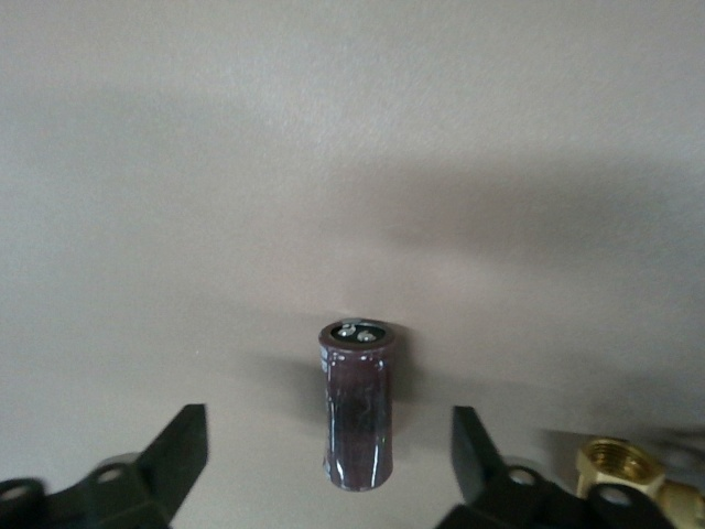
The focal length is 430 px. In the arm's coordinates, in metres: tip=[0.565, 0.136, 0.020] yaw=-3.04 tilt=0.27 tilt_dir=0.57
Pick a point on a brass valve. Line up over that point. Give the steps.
Brass valve: pixel (608, 460)
Where the gripper would land: (329, 429)
Gap right in the image ≈ 0.103 m
Gap up in the image ≈ -0.008 m
Image right, in the arm's axes = (cos(yaw), sin(yaw)) = (cos(-3.04), sin(-3.04)) = (-0.995, -0.101)
Image up, in the arm's axes = (-sin(yaw), cos(yaw)) = (0.101, -0.995)
Move = gap right × image right + gap up × image up = 0.103 × (-0.995, -0.101) + (-0.008) × (0.101, -0.995) = (-0.103, -0.002) m
Target = tip + move = (0.565, 0.136) + (-0.103, -0.002) = (0.462, 0.134) m
Length of the move = √((-0.103)² + (-0.002)²) = 0.103 m
Lined up before moving (within 0.02 m)? 0.103 ≥ 0.02, so no
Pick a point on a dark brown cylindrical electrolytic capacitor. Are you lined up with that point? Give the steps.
Dark brown cylindrical electrolytic capacitor: pixel (356, 346)
Where the gripper would land: (329, 429)
Gap right in the image ≈ 0.010 m
Gap up in the image ≈ 0.033 m
Image right, in the arm's axes = (cos(yaw), sin(yaw)) = (cos(-3.04), sin(-3.04)) = (-0.995, -0.101)
Image up, in the arm's axes = (-sin(yaw), cos(yaw)) = (0.101, -0.995)
Move = gap right × image right + gap up × image up = 0.010 × (-0.995, -0.101) + 0.033 × (0.101, -0.995) = (-0.007, -0.034) m
Target = tip + move = (0.565, 0.136) + (-0.007, -0.034) = (0.558, 0.102) m
Length of the move = √((-0.007)² + (-0.034)²) = 0.035 m
Lined up (within 0.02 m)? 0.035 ≥ 0.02, so no
